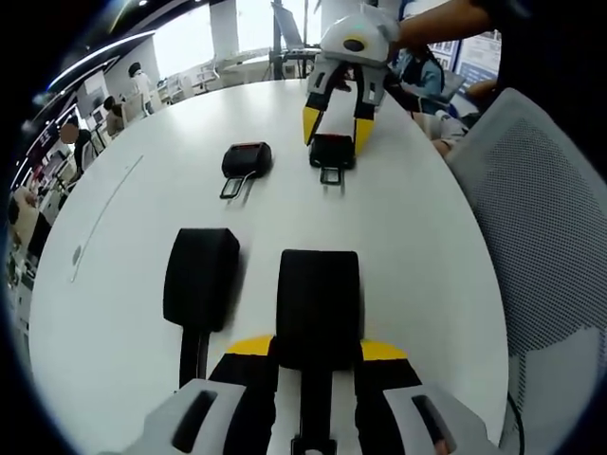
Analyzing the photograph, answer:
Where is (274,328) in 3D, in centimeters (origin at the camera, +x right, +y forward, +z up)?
(-2.7, 13.0, -6.1)

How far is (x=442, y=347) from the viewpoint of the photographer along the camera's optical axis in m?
0.118

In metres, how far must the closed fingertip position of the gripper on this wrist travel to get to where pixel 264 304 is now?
0.047

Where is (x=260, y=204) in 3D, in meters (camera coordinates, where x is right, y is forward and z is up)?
(-0.051, 0.191, 0.037)

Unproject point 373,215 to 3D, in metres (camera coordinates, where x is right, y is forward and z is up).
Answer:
(0.058, 0.184, 0.025)

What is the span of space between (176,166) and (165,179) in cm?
2.9

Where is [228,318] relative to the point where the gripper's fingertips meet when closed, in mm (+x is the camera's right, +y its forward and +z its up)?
(-66, 17, 1)

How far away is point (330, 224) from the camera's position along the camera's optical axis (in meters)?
0.178

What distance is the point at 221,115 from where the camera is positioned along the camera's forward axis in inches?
13.09

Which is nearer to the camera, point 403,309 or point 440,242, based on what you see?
point 403,309

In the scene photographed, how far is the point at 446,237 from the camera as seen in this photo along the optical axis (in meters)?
0.171

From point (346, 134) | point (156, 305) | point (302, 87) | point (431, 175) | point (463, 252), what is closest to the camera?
point (156, 305)

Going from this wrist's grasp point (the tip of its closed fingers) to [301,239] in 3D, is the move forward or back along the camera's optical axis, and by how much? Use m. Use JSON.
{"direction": "forward", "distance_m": 0.054}

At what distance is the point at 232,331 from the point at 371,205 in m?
0.167

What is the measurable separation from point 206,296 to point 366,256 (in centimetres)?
12.6

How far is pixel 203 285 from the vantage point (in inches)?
4.61

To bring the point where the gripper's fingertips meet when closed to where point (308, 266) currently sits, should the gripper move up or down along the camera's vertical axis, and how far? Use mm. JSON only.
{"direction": "up", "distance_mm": 43}

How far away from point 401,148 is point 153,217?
1.148 feet

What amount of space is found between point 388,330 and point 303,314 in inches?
2.68

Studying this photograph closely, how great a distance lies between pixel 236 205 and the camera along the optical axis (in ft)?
0.625

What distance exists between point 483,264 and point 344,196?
0.169 metres

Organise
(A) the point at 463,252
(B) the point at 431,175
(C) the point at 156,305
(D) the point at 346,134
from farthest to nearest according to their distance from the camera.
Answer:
(D) the point at 346,134, (B) the point at 431,175, (A) the point at 463,252, (C) the point at 156,305

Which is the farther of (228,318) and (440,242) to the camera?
(440,242)

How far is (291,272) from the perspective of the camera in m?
0.121

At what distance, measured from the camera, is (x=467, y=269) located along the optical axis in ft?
0.499

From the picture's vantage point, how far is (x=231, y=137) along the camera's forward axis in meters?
0.268

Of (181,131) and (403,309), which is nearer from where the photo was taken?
(403,309)
